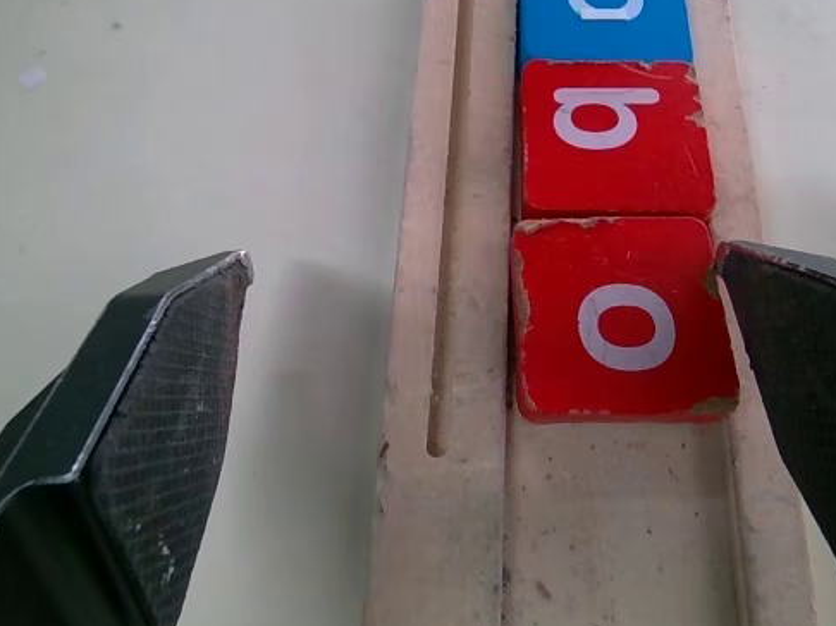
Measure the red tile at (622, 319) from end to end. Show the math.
Physical size ≈ 3.0 cm
Edge pixels: (516, 319), (723, 319)
Size in pixels = 723 - 516 = 207 px
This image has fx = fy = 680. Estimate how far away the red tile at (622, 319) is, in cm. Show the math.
Depth = focal length · physical size / size in pixels = 680 · 3.0 / 207 = 9.9 cm
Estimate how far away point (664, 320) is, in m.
0.10
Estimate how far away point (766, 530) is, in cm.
9.5
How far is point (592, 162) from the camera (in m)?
0.11
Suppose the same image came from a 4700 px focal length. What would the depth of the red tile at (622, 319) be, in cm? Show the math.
Depth = focal length · physical size / size in pixels = 4700 · 3.0 / 207 = 68.1 cm
